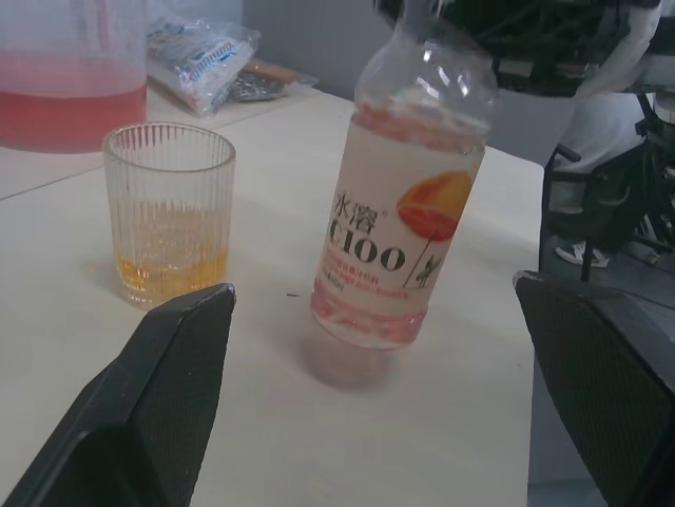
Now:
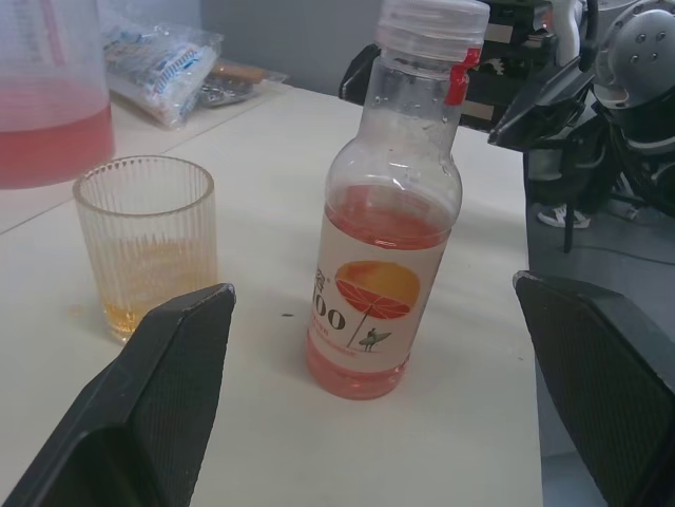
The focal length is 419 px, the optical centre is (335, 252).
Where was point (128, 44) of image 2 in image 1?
[170, 35]
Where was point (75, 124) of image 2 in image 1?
[111, 98]
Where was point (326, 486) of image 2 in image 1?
[311, 457]
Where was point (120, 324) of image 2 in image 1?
[131, 281]
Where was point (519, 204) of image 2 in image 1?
[533, 226]
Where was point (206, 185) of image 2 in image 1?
[228, 153]
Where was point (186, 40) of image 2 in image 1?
[225, 34]
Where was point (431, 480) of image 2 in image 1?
[417, 465]
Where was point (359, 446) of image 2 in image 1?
[348, 424]
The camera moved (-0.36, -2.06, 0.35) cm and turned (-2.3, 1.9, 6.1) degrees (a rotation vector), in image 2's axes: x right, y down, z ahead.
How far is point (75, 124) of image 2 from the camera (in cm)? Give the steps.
Same point in image 1: (111, 98)
Lens distortion: small
Without the rotation = (111, 98) rotated by (2.3, -1.9, -6.1) degrees = (73, 102)
Shift in y = 102 − 124 = -22 px
Pixels from centre = 102 − 252 = -150 px
Depth = (focal length × move down − pixels from centre × move ahead) / shift = (419 × (-2.06) − (-150) × 0.35) / (-22) = (-863.14 − (-52.5)) / (-22) = -810.64 / (-22) = 36.8 cm
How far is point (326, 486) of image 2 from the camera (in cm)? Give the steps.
Same point in image 1: (311, 457)
Lens distortion: small
Without the rotation = (311, 457) rotated by (2.3, -1.9, -6.1) degrees = (318, 439)
Shift in y = 439 − 486 = -47 px
Pixels from centre = 439 − 252 = 187 px
Depth = (focal length × move down − pixels from centre × move ahead) / shift = (419 × (-2.06) − 187 × 0.35) / (-47) = (-863.14 − 65.45) / (-47) = -928.59 / (-47) = 19.8 cm
